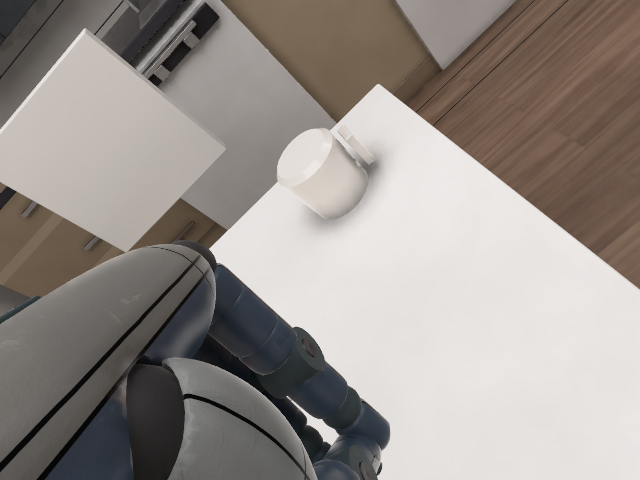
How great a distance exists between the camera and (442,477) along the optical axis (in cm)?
40.8

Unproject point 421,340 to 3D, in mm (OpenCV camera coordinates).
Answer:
(101, 100, 490)

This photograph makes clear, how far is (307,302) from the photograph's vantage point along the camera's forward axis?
2.060ft

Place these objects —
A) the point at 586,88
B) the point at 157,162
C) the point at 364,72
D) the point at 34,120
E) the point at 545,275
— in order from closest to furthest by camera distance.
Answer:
the point at 545,275 → the point at 34,120 → the point at 157,162 → the point at 586,88 → the point at 364,72

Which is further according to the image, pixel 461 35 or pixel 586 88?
pixel 461 35

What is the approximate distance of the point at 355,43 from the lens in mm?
1847

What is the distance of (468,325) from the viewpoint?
0.465m

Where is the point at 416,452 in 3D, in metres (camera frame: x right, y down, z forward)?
(0.085, 0.187, 0.434)

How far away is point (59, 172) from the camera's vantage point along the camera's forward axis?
3.605 feet

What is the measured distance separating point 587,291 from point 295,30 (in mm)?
1589

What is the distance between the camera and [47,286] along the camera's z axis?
199.7 centimetres

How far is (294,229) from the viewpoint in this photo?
0.730 metres

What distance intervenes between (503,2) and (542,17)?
19.8cm

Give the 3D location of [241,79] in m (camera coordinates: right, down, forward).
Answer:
(-0.271, -0.555, 1.704)

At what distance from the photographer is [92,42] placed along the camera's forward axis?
97.6cm

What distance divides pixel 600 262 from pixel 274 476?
41.2 cm

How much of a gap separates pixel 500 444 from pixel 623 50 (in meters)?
1.505

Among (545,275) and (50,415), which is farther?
(545,275)

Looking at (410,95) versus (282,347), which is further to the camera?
(410,95)

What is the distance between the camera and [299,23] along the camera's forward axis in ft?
5.725

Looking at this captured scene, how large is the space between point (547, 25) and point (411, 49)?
483 millimetres

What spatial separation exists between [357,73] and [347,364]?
1592mm

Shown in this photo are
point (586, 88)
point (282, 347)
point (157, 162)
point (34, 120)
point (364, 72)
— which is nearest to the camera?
point (282, 347)
